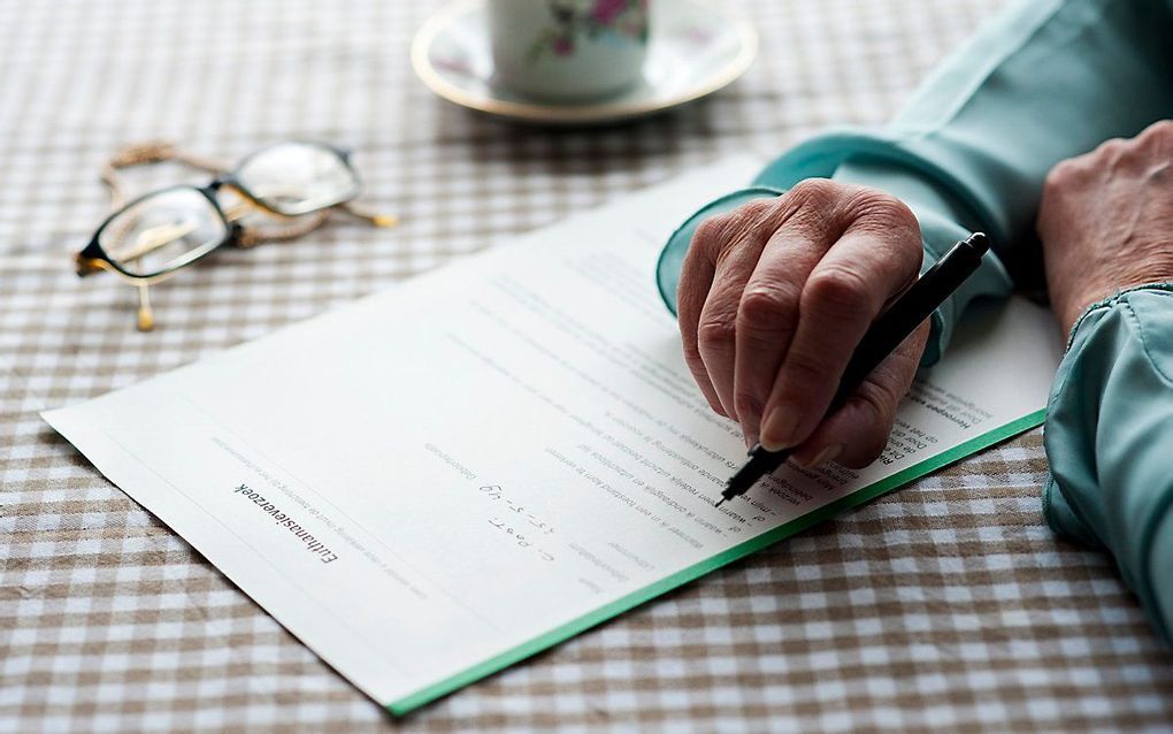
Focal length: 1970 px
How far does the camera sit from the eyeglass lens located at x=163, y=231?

0.730 meters, roughly.

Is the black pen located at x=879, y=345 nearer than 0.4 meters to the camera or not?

No

